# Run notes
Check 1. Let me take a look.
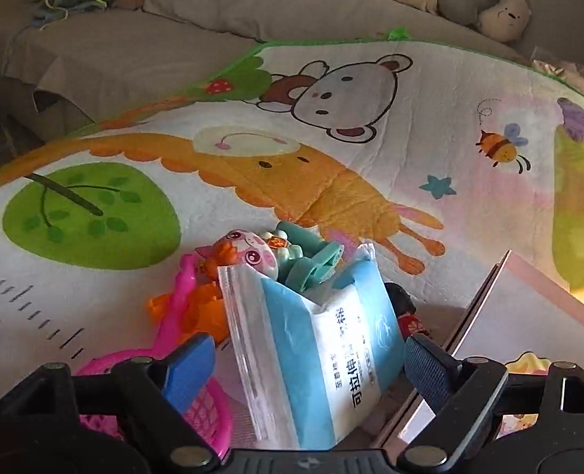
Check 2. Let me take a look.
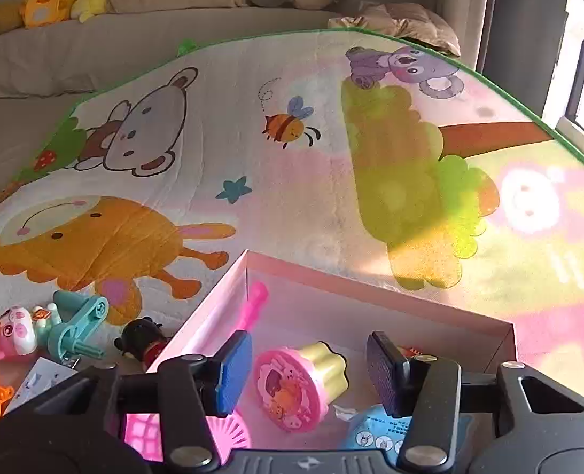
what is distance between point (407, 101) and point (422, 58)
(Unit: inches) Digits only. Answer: 3.6
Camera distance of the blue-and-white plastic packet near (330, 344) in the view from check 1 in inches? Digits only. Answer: 6.5
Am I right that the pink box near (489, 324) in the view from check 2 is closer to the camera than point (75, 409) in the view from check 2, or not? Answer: no
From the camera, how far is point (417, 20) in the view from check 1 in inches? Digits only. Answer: 39.8
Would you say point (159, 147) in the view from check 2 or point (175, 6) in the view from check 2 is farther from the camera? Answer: point (175, 6) in the view from check 2
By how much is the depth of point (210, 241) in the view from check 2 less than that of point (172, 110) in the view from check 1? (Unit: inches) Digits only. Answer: 6.6
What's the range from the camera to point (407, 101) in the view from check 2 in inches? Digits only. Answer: 17.3
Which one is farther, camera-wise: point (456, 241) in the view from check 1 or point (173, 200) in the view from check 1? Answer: point (456, 241) in the view from check 1
